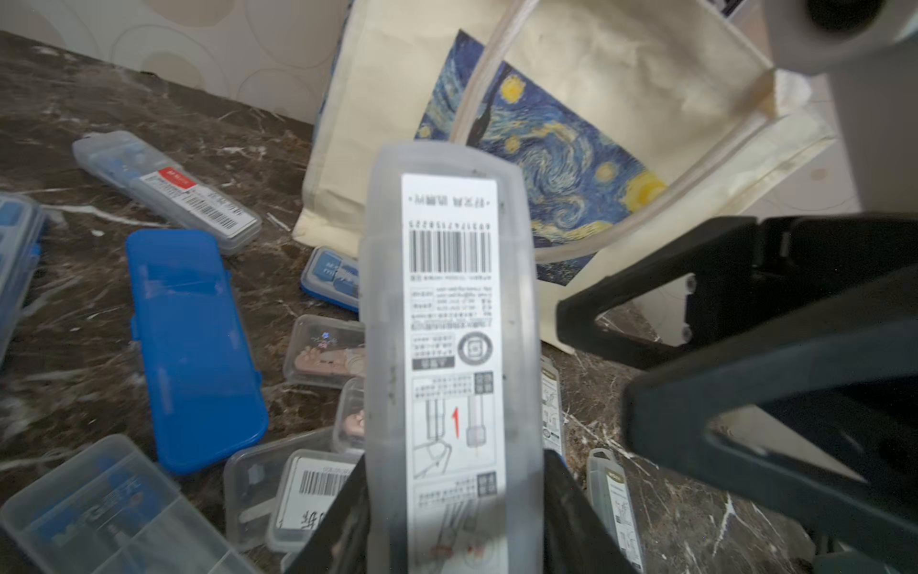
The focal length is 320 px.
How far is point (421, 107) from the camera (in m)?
0.23
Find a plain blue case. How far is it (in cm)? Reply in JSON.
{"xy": [186, 324], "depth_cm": 20.0}
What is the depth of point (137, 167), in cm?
24.8
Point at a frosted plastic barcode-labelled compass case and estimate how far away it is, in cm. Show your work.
Pixel: (116, 156)
Edge pixels: (152, 210), (180, 165)
Size in the image = √((180 − 152)² + (210 − 165)²) = 53 px
Real size ≈ 4.3 cm
Distance from the camera = focal length × real size ÷ size in the image = 320 × 4.3 ÷ 53 = 26.0 cm
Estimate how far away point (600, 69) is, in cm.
20.7
